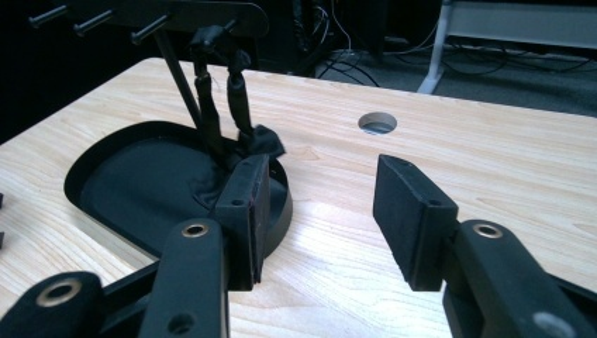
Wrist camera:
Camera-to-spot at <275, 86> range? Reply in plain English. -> Roughly 0.507 m.
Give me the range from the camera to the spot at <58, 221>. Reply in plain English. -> Around 0.354 m.
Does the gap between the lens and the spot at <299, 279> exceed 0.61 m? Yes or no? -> No
